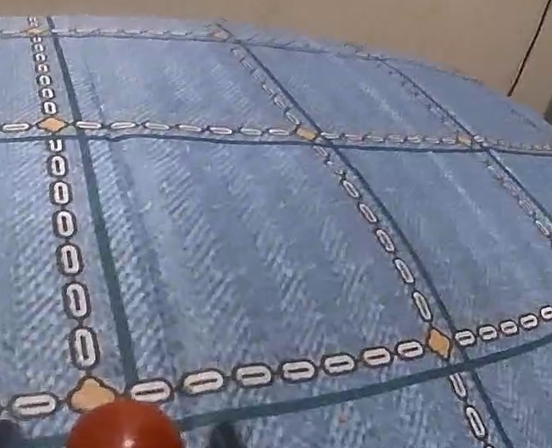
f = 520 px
- less depth (the spot at 209,385 vs the spot at 262,269): spot at 209,385
- camera proximity the spot at 397,6 vs the spot at 433,280: spot at 433,280
- farther target (the spot at 287,201, the spot at 256,88): spot at 256,88
- measured distance the spot at 433,280 to the spot at 256,88 (inches): 5.8
- the spot at 326,102 camera depth (inches): 12.0
- the spot at 262,269–the spot at 287,201 distance (inches): 1.7
- the spot at 209,385 distance from the spot at 326,102 (inches): 8.2
